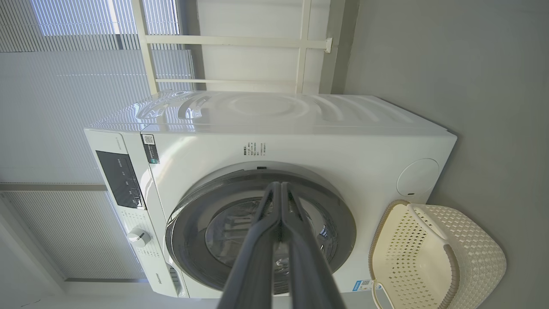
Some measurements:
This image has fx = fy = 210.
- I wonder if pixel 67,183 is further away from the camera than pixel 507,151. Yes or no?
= Yes
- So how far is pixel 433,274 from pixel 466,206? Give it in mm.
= 224
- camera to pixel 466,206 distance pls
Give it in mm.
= 410
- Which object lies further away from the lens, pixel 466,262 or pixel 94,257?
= pixel 94,257
